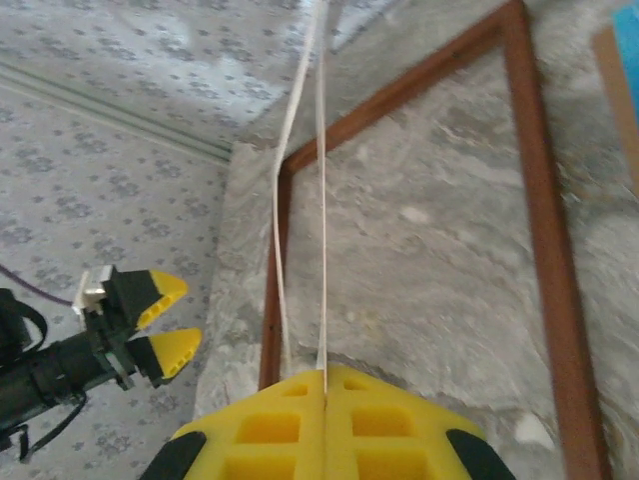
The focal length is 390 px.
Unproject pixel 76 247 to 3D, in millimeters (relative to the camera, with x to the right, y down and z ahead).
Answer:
(-384, 11, 607)

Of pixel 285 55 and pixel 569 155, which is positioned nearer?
pixel 569 155

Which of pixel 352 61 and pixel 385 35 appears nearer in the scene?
pixel 385 35

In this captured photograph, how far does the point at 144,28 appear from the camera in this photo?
20.03 inches

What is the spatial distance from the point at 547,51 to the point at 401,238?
17.4 cm

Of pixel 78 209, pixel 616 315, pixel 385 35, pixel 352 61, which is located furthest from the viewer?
pixel 78 209

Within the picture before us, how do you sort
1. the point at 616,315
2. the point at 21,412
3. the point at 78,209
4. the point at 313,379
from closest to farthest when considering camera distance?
the point at 313,379 → the point at 616,315 → the point at 21,412 → the point at 78,209

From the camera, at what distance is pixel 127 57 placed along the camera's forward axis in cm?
56.2

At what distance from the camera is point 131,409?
604 mm

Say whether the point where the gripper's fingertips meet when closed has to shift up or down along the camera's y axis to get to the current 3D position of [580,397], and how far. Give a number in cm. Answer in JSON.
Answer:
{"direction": "down", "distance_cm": 4.7}

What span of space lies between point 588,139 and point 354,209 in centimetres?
21.3

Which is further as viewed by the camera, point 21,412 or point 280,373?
point 280,373

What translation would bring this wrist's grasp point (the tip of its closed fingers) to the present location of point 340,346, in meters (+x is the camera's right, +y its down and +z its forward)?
(0.018, 0.066, 0.281)

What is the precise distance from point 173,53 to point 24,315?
0.39 m

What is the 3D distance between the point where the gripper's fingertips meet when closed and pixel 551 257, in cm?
19.2

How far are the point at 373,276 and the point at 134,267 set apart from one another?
18.35 inches

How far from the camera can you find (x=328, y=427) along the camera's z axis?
6.5cm

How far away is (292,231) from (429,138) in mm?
215

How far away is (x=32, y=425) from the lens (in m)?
0.53

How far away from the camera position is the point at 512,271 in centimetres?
25.8

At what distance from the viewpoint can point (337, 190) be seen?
436 millimetres

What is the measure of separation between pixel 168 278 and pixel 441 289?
0.862ft

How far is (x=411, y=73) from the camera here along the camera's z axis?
360 millimetres

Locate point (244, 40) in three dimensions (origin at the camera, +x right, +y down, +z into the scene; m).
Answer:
(-0.102, -0.266, 0.516)

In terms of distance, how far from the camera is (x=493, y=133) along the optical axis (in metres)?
0.29

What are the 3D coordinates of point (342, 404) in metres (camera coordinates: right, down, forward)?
(0.004, 0.030, 0.072)

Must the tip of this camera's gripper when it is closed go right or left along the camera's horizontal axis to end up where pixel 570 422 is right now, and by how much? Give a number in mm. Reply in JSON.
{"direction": "right", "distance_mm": 132}
